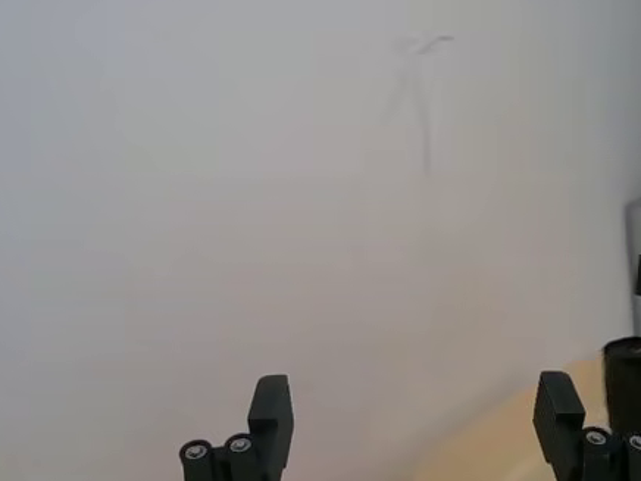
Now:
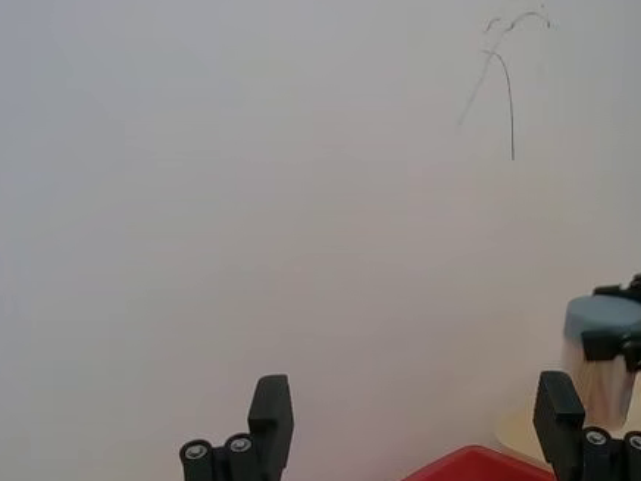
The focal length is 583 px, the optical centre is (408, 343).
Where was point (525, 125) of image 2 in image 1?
[441, 152]
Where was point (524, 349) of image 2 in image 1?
[443, 386]
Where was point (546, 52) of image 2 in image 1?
[461, 78]
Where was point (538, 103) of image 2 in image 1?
[454, 130]
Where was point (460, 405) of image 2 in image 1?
[375, 449]
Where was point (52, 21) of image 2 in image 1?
out of view
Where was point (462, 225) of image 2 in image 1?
[374, 256]
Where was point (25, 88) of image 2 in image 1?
out of view
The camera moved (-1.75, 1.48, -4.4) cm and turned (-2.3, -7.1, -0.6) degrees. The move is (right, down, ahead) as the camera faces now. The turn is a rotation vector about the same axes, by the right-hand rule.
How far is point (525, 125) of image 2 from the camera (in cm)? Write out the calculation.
In image 1: (441, 152)
Lens distortion: small
Corrected for the turn = (441, 152) rotated by (2.3, 7.1, 0.6) degrees = (518, 123)
Shift in x = 518 - 525 = -7 px, too small to triangulate
Estimated depth ≈ 63.0 cm
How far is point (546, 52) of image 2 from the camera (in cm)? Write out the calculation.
In image 1: (461, 78)
Lens distortion: small
Corrected for the turn = (461, 78) rotated by (2.3, 7.1, 0.6) degrees = (540, 45)
Shift in y = 45 - 52 = -7 px, too small to triangulate
Estimated depth ≈ 63.5 cm
